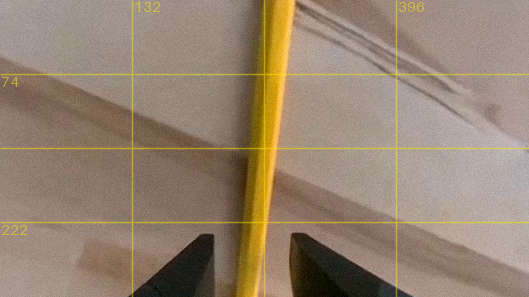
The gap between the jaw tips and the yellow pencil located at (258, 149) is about 2.9 cm.
